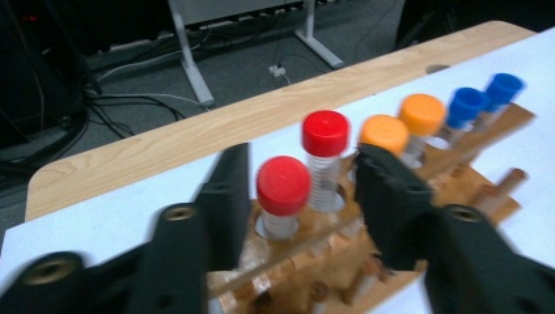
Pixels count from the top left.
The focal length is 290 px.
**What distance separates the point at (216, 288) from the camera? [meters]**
0.107 meters.

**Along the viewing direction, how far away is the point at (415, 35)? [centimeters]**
138.6 centimeters.

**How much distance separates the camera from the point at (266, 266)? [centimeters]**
13.1 centimeters.

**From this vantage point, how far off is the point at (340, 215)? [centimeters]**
14.6 centimeters.

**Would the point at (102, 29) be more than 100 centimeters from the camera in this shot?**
Yes.

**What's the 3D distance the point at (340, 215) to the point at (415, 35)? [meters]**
1.532 meters.

